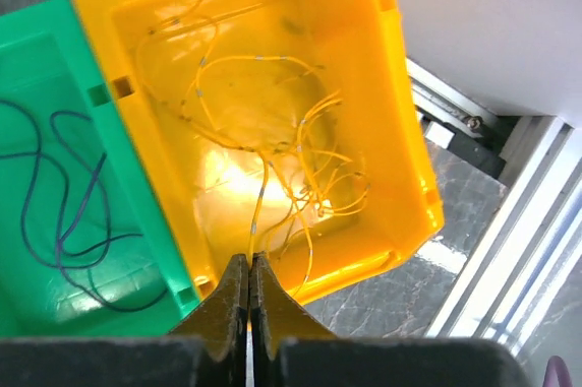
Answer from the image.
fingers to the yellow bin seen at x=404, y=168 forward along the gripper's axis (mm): 53
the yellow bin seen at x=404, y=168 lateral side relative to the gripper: right
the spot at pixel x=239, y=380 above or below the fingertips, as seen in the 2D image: below
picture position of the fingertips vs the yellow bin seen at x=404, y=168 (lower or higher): lower
